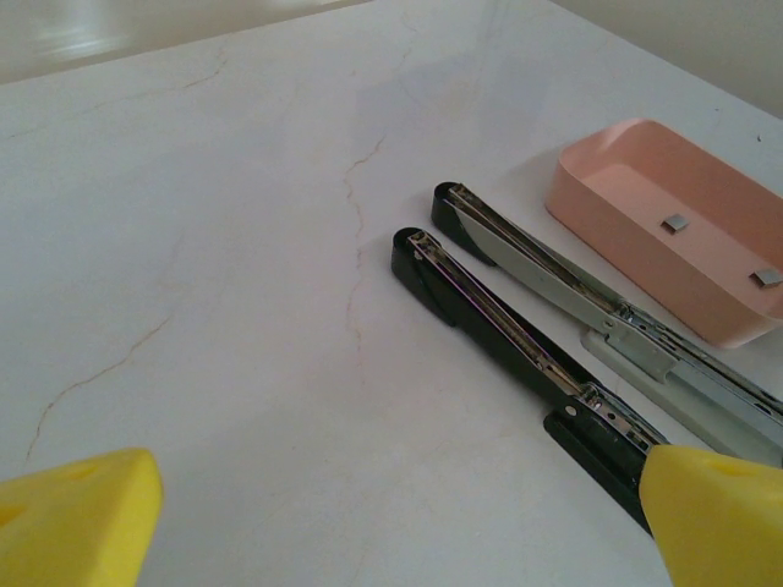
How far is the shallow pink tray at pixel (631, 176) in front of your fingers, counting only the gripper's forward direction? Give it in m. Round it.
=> I'd say 0.35 metres.
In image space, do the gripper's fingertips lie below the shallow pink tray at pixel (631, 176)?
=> Yes.
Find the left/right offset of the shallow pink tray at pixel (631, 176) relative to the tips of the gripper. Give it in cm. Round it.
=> Estimate: 20 centimetres to the right.
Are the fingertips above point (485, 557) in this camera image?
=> Yes.
